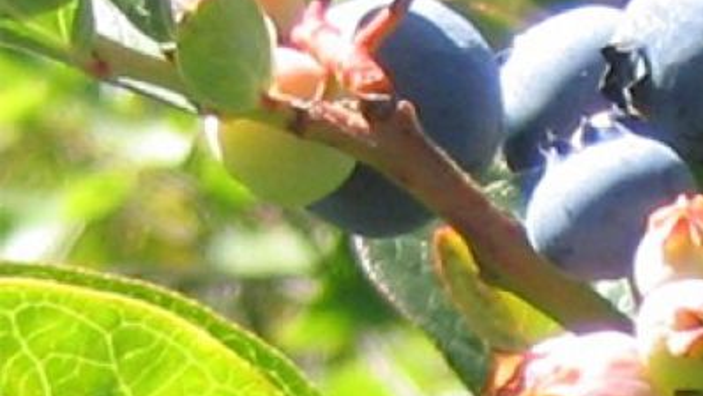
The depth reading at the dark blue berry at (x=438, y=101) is 0.273 metres.
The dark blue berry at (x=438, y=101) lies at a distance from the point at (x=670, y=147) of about 0.014 metres.
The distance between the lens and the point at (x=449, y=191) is 0.262 metres.
